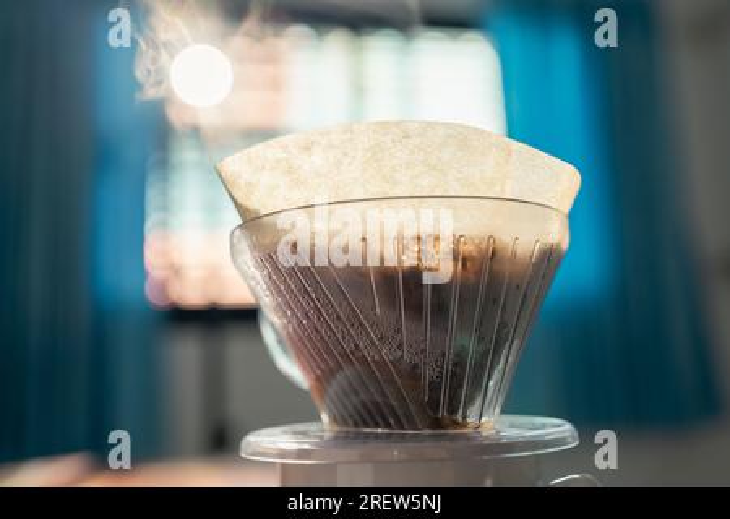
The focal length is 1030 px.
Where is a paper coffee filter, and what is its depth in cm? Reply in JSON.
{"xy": [393, 167], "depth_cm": 36.0}
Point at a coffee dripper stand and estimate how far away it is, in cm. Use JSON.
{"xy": [409, 448], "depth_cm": 33.5}
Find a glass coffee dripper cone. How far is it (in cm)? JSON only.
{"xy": [404, 300], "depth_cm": 34.8}
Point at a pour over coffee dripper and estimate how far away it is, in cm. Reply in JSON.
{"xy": [401, 297], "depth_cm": 34.8}
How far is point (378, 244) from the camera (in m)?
0.349
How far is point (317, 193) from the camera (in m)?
0.363
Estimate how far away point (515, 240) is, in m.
0.357
